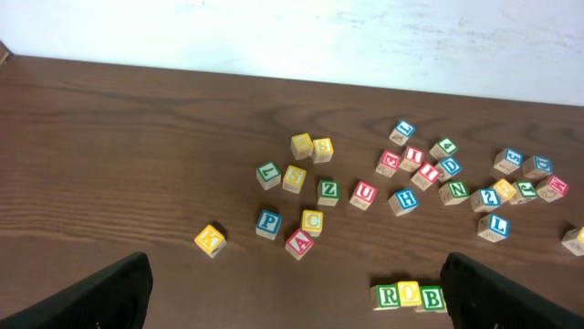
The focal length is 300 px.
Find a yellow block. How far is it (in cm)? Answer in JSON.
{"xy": [411, 297], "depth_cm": 39.7}
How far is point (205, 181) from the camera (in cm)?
49.1
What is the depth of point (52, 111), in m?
0.535
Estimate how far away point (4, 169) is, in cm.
47.4
